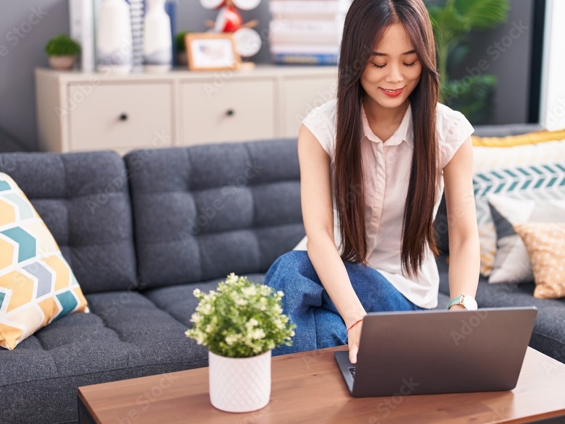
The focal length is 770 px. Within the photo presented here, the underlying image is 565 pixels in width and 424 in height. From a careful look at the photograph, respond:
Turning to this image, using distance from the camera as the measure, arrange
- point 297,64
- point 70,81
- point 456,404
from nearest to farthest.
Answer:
1. point 456,404
2. point 70,81
3. point 297,64

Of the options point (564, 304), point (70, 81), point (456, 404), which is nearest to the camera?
point (456, 404)

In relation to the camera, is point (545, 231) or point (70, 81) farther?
point (70, 81)

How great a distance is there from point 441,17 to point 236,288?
280 cm

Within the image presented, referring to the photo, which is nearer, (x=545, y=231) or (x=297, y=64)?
(x=545, y=231)

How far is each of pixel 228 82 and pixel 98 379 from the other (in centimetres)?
183

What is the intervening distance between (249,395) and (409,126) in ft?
2.70

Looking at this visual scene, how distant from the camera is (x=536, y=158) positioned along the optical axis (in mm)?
2592

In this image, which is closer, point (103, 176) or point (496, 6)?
point (103, 176)

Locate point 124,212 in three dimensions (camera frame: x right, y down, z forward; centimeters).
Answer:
(-48, 0, 237)

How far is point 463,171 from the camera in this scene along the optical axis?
1854 mm

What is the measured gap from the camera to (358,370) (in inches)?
54.5

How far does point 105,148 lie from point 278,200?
1014 mm

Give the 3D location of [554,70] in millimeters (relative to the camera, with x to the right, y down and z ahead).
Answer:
(1328, -690, 3760)

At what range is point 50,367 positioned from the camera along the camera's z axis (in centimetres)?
179

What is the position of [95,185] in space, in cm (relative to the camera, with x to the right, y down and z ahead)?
(-57, -8, 234)

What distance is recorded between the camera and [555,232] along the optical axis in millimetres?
2295

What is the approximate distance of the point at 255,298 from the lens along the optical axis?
1.31 m

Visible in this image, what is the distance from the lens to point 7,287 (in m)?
1.90

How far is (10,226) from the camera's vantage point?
6.54 feet

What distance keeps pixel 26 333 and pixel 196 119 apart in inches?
63.3

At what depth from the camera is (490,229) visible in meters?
2.46

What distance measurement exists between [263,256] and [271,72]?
4.01 feet
